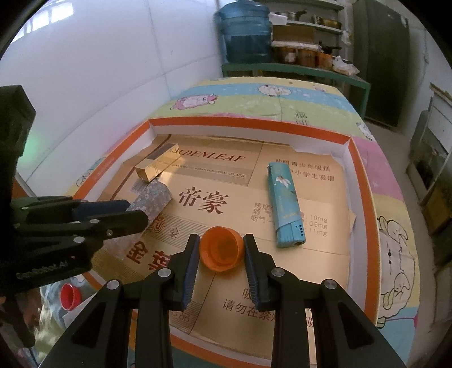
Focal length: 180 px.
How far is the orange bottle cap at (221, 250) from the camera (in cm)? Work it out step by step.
Real size ~ 3.1 cm
Edges: (221, 226), (221, 272)
Size in pixels = 272 - 226 = 46 px
Depth = focal length * real size / size in pixels = 180 * 3.1 / 46 = 12.1 cm
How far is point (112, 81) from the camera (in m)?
0.257
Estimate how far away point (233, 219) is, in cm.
14.5
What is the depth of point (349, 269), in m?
0.101
